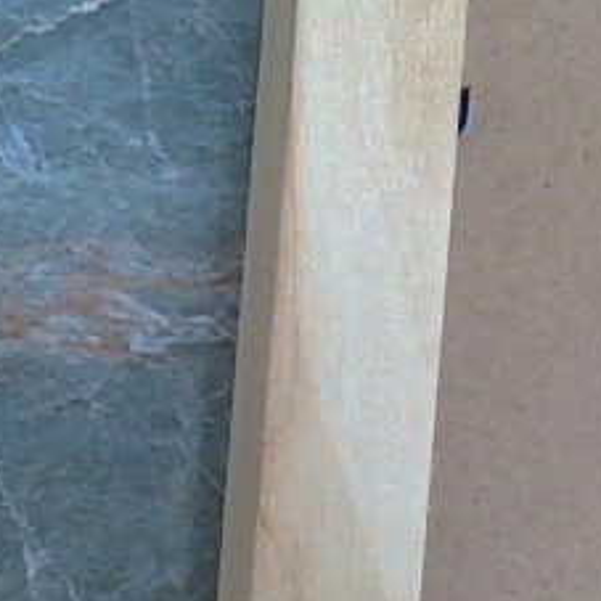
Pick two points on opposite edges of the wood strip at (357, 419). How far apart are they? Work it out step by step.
Actual size ≈ 1.9 cm
Endpoints: (233, 410), (433, 426)
Size in pixels = √((433 - 233)² + (426 - 410)²) = 201 px
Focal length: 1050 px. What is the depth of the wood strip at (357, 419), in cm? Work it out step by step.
Distance = focal length · actual size / size in pixels = 1050 · 1.9 / 201 = 9.9 cm
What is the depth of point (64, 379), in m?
0.095
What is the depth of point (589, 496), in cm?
11.2
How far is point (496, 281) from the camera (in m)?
0.107
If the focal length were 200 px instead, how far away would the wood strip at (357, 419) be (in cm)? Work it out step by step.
Distance = focal length · actual size / size in pixels = 200 · 1.9 / 201 = 1.9 cm
